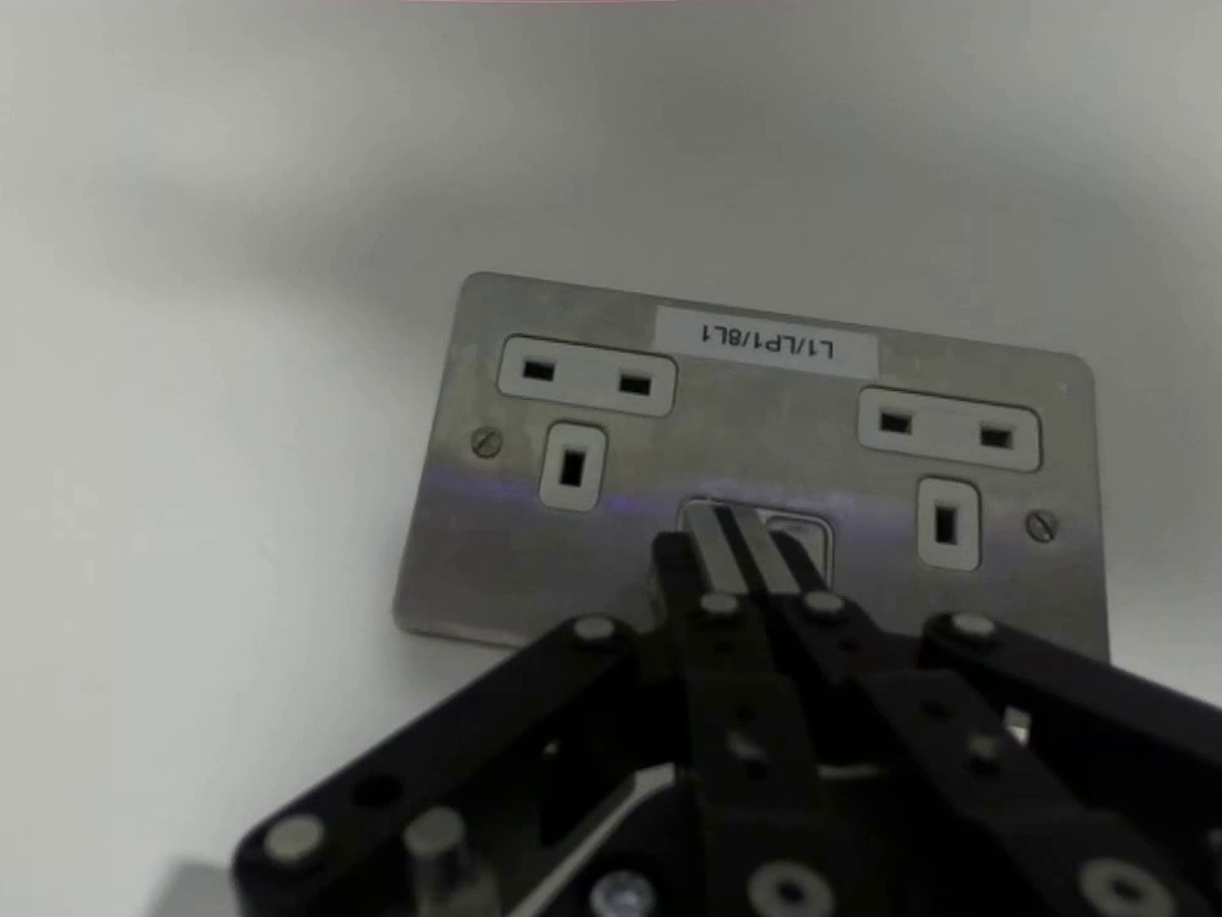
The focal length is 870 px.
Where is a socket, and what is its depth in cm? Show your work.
Pixel: (754, 438)
Edges: (426, 450), (1104, 545)
Apparent size = sqrt((1104 - 426)**2 + (545 - 450)**2) = 685 px
True size ~ 14.6 cm
Depth = focal length * true size / apparent size = 870 * 14.6 / 685 = 18.5 cm
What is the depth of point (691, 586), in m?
0.138
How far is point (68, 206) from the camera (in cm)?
21.6
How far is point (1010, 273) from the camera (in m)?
0.210
